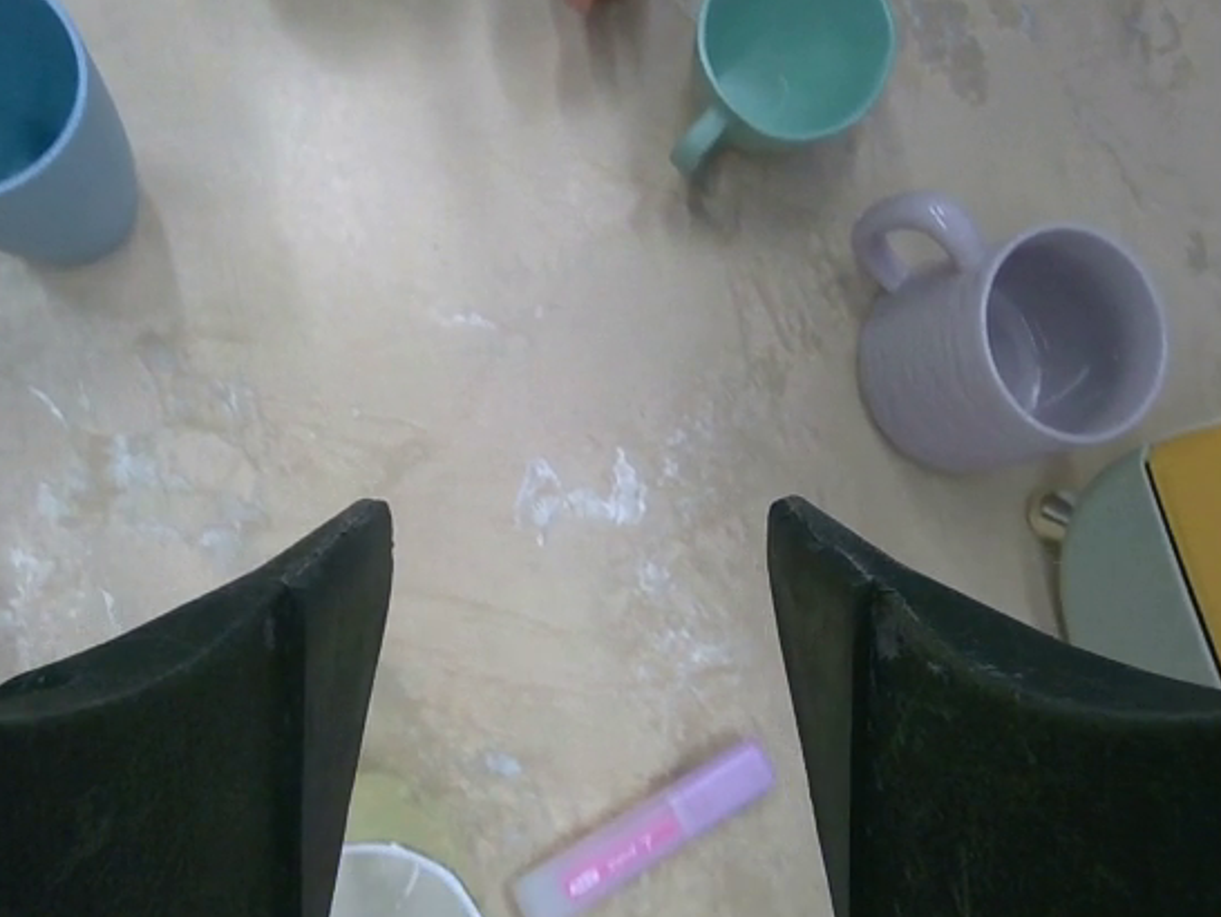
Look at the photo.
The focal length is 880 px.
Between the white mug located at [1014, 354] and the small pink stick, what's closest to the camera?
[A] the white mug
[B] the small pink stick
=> B
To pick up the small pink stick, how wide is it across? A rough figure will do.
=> 22 millimetres.
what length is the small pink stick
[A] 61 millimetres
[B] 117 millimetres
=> B
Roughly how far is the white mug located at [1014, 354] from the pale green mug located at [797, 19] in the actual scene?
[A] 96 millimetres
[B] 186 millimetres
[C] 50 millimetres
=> B
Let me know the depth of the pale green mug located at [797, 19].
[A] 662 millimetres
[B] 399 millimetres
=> B
